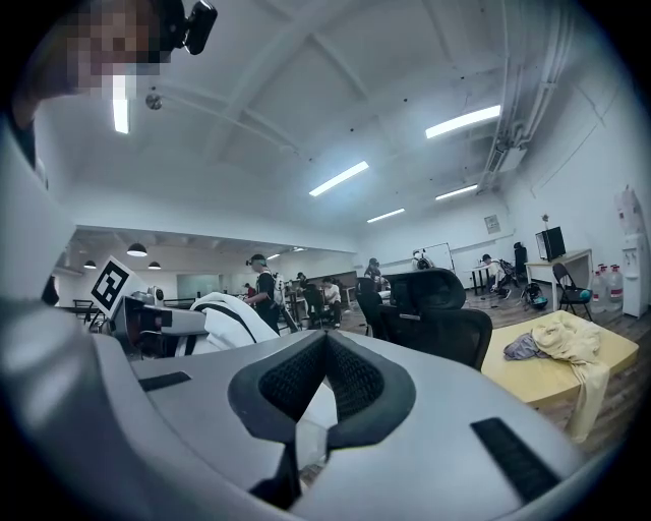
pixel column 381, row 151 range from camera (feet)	10
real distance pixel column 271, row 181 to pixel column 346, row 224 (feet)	12
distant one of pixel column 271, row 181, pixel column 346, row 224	pixel column 346, row 224
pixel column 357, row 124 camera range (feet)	8
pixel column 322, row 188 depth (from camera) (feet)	10
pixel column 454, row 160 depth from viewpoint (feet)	10
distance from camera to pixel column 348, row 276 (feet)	21
